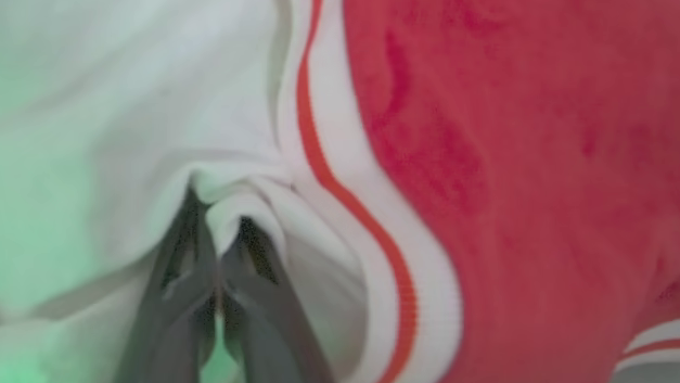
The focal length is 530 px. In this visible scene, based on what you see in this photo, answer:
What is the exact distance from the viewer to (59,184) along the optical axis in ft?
0.241

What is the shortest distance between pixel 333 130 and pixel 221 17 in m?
0.028

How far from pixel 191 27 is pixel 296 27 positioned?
19mm

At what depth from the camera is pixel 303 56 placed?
0.093 m

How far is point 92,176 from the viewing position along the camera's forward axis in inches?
2.98

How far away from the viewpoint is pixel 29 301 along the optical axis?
2.98 inches

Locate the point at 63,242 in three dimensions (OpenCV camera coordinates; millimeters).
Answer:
(-41, 8, 75)

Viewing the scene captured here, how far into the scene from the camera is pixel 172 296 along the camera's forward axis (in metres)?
0.072

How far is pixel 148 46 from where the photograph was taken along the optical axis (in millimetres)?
78

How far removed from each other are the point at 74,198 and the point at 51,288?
14mm

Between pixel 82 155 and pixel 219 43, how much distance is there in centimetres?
2.9

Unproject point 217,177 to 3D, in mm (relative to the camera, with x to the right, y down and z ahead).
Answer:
(-21, -2, 89)

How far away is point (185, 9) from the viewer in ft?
0.264

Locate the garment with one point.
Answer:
[559,21]

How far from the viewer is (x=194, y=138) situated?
0.088m
